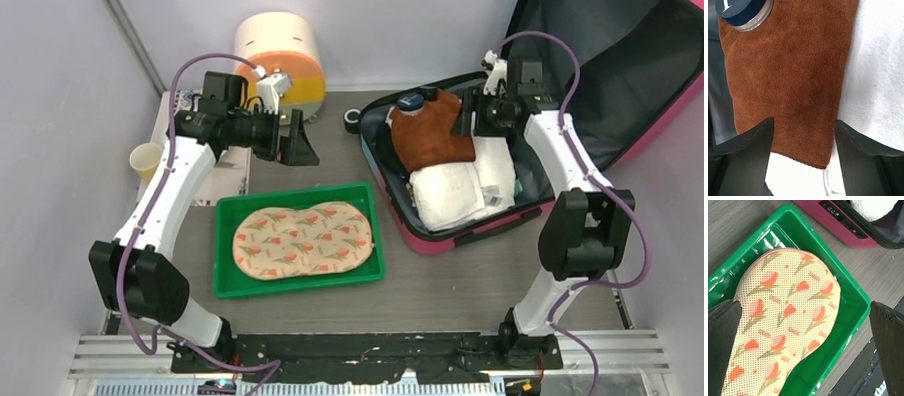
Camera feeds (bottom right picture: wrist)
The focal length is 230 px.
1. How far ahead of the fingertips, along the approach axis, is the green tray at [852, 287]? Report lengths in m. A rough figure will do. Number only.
0.16
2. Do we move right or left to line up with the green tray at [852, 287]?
right
